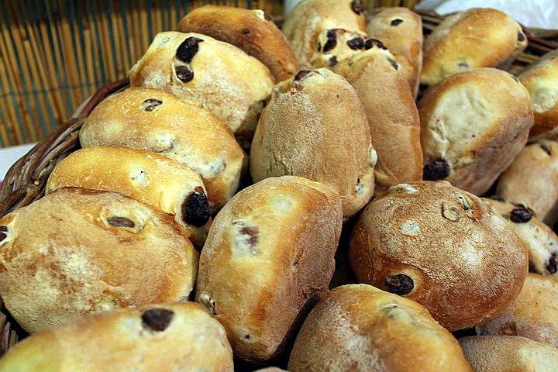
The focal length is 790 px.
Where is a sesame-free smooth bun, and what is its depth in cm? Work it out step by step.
Pixel: (440, 253)
Opposite edges: (359, 218), (521, 287)
Apparent size = √((521 − 359)² + (287 − 218)²) = 176 px
True size ≈ 9.3 cm
Distance from the camera = focal length × true size ÷ apparent size = 790 × 9.3 ÷ 176 = 41.7 cm
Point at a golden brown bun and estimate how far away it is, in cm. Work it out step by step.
Pixel: (269, 261)
Opposite edges: (235, 353), (303, 179)
Apparent size = √((303 − 235)² + (353 − 179)²) = 187 px
True size ≈ 9.2 cm
Distance from the camera = focal length × true size ÷ apparent size = 790 × 9.2 ÷ 187 = 38.9 cm
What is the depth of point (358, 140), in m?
0.447
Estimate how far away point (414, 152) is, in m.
0.489
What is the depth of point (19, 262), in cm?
37.8
